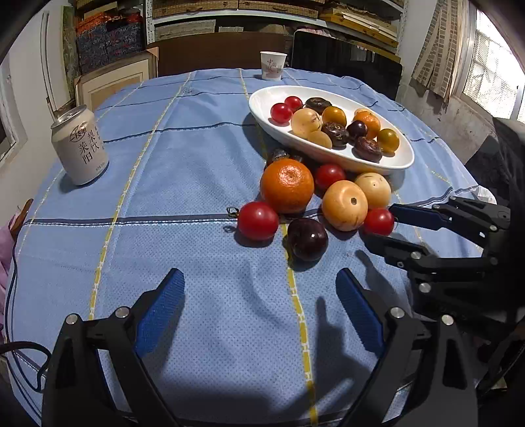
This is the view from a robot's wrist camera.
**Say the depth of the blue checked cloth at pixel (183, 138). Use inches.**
9.5 in

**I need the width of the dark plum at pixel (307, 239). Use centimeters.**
3.1 cm

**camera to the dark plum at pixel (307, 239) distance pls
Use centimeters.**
13.3 cm

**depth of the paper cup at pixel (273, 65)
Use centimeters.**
42.0 cm

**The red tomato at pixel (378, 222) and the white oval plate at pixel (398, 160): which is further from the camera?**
the white oval plate

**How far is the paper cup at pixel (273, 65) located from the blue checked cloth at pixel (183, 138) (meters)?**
0.368 m

